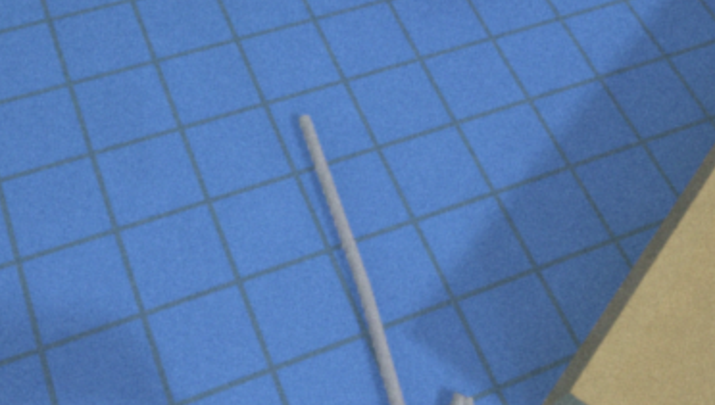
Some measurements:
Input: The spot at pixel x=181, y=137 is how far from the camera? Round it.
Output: About 0.24 m from the camera.
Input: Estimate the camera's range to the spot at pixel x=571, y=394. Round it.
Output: Around 0.18 m.
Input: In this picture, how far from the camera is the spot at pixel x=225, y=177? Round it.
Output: Roughly 0.23 m.
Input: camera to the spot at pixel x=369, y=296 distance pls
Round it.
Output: 0.21 m from the camera.
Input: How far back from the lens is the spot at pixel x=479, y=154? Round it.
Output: 0.25 m from the camera.
